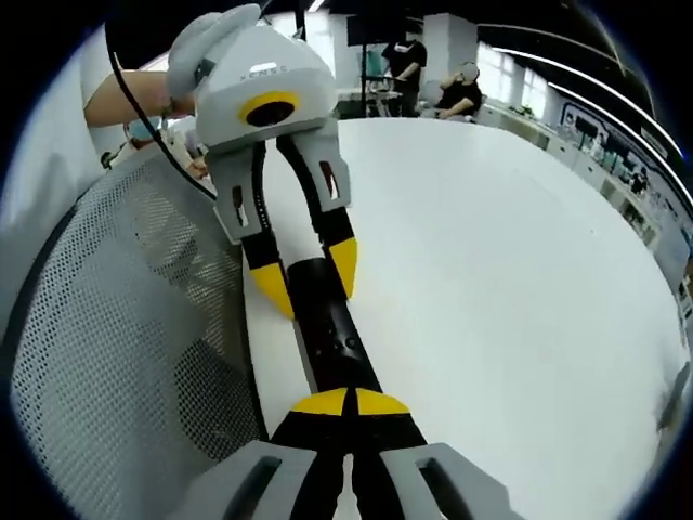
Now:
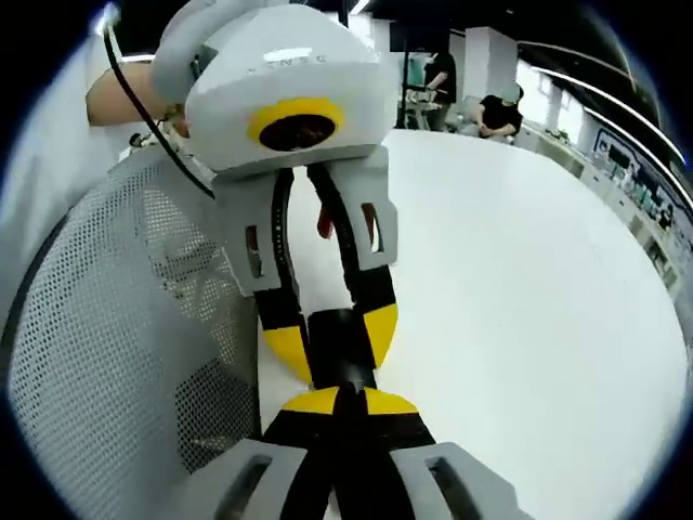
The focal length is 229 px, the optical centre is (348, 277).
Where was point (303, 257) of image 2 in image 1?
[280, 224]
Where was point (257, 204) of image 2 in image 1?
[240, 168]
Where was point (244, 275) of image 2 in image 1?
[232, 226]
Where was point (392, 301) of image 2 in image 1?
[351, 235]
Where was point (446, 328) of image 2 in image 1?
[410, 262]
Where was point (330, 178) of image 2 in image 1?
[294, 145]
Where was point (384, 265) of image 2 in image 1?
[341, 207]
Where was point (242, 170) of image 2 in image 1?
[233, 139]
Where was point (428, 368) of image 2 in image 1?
[397, 294]
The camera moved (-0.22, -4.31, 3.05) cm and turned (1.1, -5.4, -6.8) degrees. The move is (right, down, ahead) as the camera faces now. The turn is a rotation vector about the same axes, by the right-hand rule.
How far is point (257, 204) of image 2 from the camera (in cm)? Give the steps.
Same point in image 1: (240, 168)
Lens distortion: too large to triangulate
Depth by eye ≈ 10.5 cm
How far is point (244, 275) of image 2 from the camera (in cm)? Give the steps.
Same point in image 1: (232, 226)
Lens distortion: too large to triangulate
Depth by eye ≈ 12.1 cm
